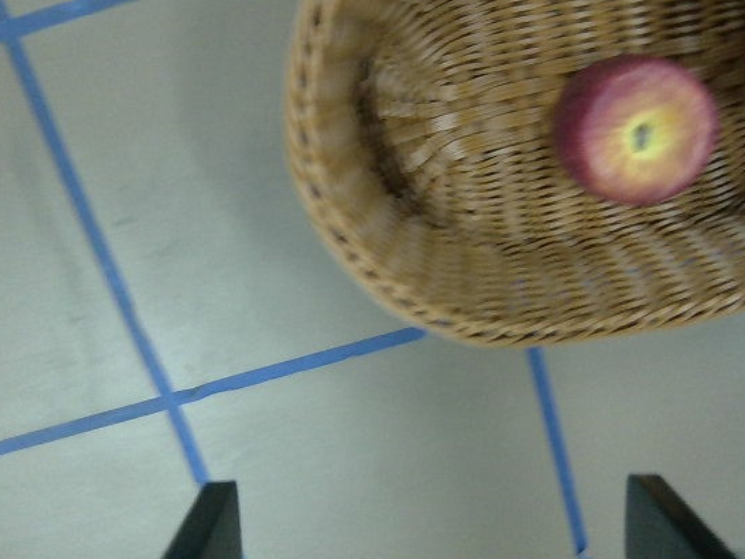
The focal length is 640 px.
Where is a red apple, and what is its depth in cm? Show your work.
Pixel: (634, 134)
Edges: (559, 103), (711, 154)
Size in pixels = sqrt((711 - 559)^2 + (154 - 103)^2) = 160 px
True size ≈ 7.5 cm
Distance from the camera = focal length * true size / size in pixels = 640 * 7.5 / 160 = 30.0 cm
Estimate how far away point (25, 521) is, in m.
0.434
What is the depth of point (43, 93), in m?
0.357
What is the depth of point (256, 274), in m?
0.390
